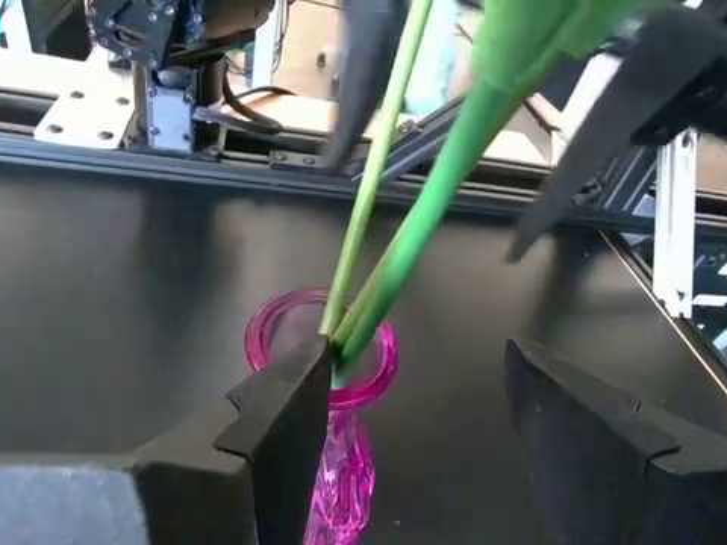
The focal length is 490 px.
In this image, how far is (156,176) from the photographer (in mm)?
343

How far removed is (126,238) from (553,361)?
0.271m

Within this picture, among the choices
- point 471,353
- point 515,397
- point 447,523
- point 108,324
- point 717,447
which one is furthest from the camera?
point 471,353

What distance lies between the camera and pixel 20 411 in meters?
0.203

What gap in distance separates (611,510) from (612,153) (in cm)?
10.4

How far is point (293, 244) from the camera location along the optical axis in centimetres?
32.3

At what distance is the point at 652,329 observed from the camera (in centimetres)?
33.8

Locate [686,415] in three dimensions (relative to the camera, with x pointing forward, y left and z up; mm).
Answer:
(282, -192, -85)

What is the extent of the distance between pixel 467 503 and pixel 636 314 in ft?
0.708

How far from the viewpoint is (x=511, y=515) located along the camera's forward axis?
21.3cm

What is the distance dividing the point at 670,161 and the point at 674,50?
292 mm

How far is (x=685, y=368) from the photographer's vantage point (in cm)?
31.4

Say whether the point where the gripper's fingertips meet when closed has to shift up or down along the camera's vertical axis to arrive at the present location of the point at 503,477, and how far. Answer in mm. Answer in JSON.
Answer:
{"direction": "down", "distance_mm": 76}

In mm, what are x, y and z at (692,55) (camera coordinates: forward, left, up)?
(124, -86, 57)

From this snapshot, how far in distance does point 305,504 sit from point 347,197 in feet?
1.004

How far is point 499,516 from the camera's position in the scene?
8.30 inches

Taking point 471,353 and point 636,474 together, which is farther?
point 471,353

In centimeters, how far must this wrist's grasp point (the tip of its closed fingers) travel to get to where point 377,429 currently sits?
13.5

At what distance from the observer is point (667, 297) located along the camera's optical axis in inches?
14.37

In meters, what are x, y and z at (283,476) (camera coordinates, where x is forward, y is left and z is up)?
(0.071, 0.012, -0.030)

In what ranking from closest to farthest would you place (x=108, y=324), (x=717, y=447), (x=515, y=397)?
(x=717, y=447)
(x=515, y=397)
(x=108, y=324)

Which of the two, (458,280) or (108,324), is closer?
(108,324)

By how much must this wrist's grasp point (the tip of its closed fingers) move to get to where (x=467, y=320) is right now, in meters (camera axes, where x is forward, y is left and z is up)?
(0.195, -0.051, -0.010)

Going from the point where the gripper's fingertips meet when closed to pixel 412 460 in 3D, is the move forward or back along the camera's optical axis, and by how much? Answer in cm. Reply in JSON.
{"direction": "forward", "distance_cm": 11.4}

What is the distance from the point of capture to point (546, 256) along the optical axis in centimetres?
37.8

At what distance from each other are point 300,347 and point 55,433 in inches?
6.27

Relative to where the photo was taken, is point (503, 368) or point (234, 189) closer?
point (503, 368)
